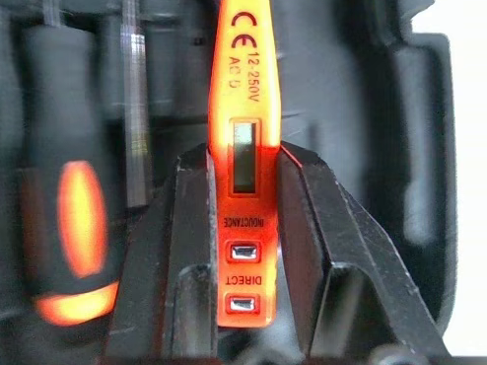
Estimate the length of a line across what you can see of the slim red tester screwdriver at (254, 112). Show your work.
Actual size ~ 1.7 cm
Endpoints: (208, 112), (281, 112)
Size in the image = 281 - 208 = 73 px
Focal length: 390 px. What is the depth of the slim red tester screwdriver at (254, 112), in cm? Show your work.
Depth = focal length * actual size / size in the image = 390 * 1.7 / 73 = 9.1 cm
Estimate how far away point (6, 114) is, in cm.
11.1
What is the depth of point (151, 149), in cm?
13.0
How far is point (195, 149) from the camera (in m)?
0.09
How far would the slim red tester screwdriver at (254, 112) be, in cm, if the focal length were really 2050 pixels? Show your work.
Depth = focal length * actual size / size in the image = 2050 * 1.7 / 73 = 47.7 cm
